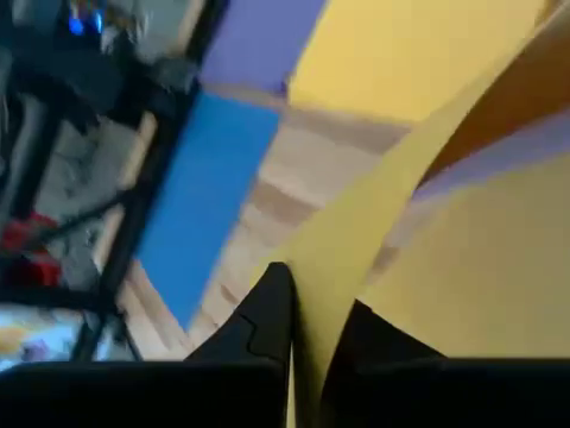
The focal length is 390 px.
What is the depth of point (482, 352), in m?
0.245
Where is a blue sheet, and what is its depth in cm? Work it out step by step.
Location: (230, 128)
Endpoints: (160, 293), (242, 103)
Size in pixels = sqrt((242 - 160)^2 + (293 - 103)^2) = 207 px
Actual size ≈ 30.1 cm
Depth = focal length * actual size / size in pixels = 390 * 30.1 / 207 = 56.7 cm
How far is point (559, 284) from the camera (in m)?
0.223
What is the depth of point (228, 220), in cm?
49.1
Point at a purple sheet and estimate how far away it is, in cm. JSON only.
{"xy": [267, 25], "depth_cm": 51.8}
